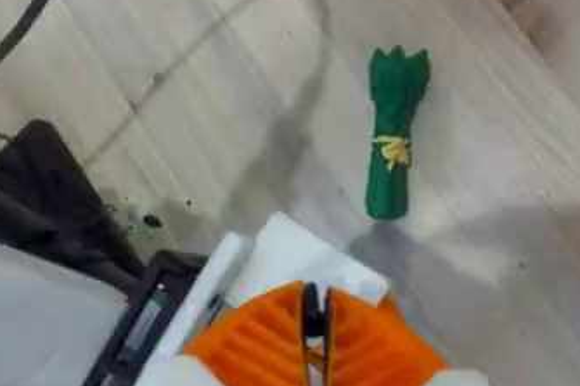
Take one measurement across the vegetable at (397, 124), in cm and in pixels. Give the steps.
True size ≈ 9.7 cm
Edge pixels: (394, 219), (400, 48)
Size in pixels = √((400 - 394)² + (219 - 48)²) = 171 px
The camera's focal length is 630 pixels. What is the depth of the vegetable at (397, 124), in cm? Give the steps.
Distance from the camera = focal length × true size / size in pixels = 630 × 9.7 / 171 = 35.7 cm
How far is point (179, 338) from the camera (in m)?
0.229
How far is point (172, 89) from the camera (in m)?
0.434
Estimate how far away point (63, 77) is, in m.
0.460
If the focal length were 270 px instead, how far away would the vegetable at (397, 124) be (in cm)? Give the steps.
Distance from the camera = focal length × true size / size in pixels = 270 × 9.7 / 171 = 15.3 cm
